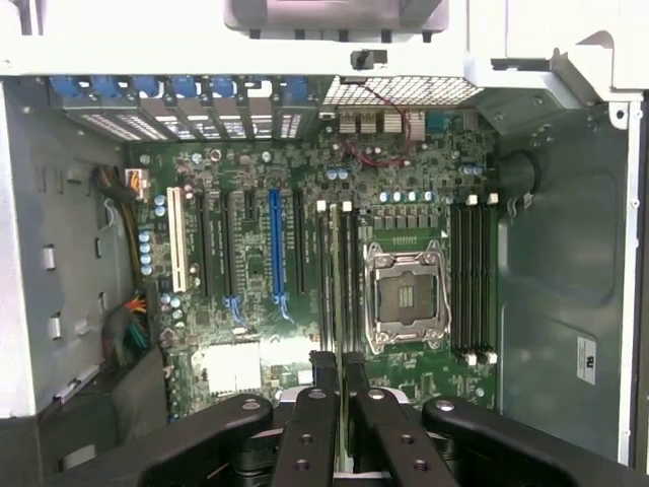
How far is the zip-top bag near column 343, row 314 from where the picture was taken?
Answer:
I can't find the zip-top bag in this picture.
